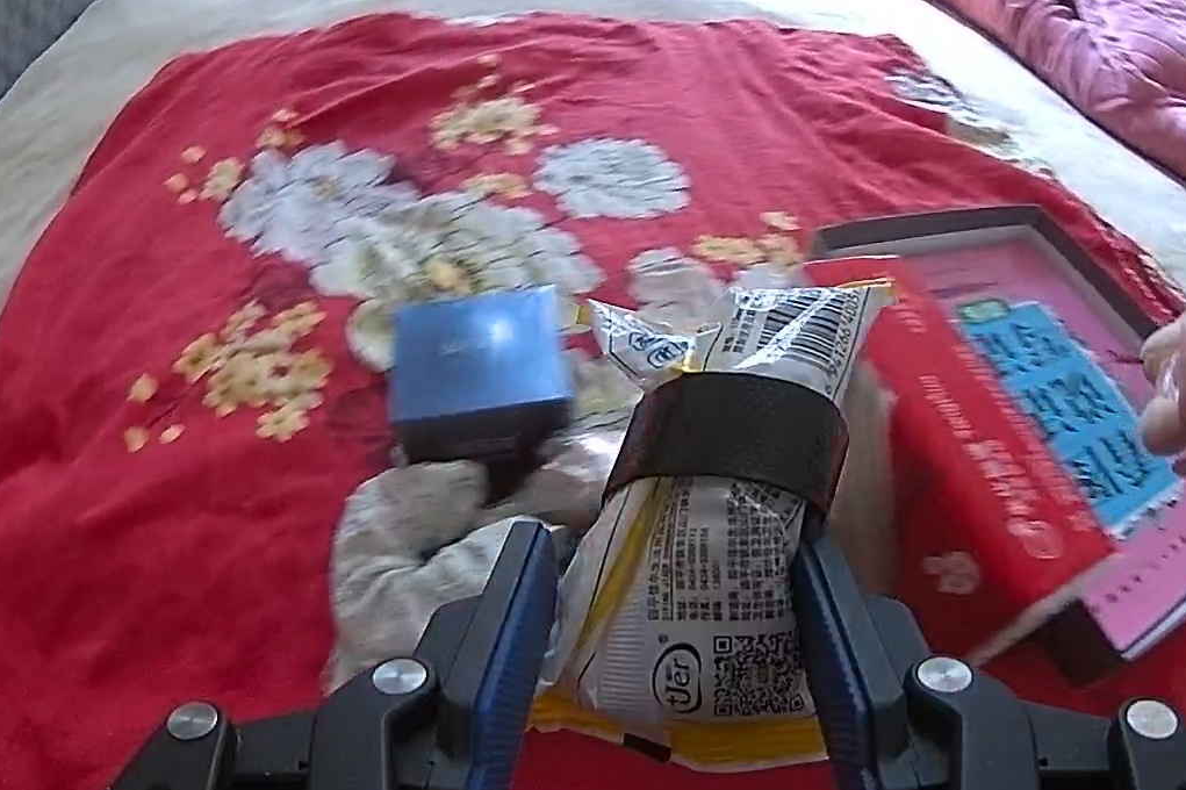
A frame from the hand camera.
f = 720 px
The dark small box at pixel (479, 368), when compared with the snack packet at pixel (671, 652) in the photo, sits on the left.
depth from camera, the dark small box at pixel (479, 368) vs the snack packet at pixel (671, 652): farther
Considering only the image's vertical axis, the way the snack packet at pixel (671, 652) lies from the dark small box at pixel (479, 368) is down.
